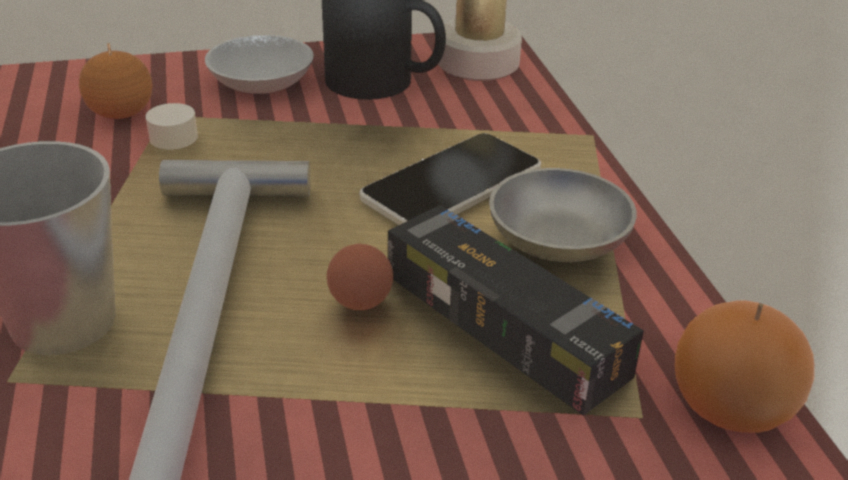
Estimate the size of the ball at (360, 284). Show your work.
Actual span: about 4.1 cm
Edge pixels: (360, 244), (360, 309)
Span in pixels = 309 - 244 = 65 px
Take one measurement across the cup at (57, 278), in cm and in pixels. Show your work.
Actual span: about 12.9 cm
Edge pixels: (57, 354), (58, 142)
Span in pixels = sqrt((58 - 57)^2 + (354 - 142)^2) = 212 px
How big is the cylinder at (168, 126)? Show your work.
Actual span: about 3.7 cm
Edge pixels: (148, 129), (195, 123)
Span in pixels = sqrt((195 - 148)^2 + (129 - 123)^2) = 47 px
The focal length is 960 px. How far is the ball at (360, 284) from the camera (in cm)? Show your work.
Distance = focal length * actual span / span in pixels = 960 * 4.1 / 65 = 60.6 cm
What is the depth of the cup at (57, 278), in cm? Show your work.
Distance = focal length * actual span / span in pixels = 960 * 12.9 / 212 = 58.4 cm
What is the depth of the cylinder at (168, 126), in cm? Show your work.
Distance = focal length * actual span / span in pixels = 960 * 3.7 / 47 = 75.6 cm
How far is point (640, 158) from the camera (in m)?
2.511
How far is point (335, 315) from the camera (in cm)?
61.8
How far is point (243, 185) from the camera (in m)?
0.703
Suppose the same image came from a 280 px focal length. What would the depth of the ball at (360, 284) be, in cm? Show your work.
Distance = focal length * actual span / span in pixels = 280 * 4.1 / 65 = 17.7 cm
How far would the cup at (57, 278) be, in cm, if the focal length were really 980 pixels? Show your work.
Distance = focal length * actual span / span in pixels = 980 * 12.9 / 212 = 59.6 cm
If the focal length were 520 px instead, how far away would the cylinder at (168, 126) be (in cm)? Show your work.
Distance = focal length * actual span / span in pixels = 520 * 3.7 / 47 = 40.9 cm
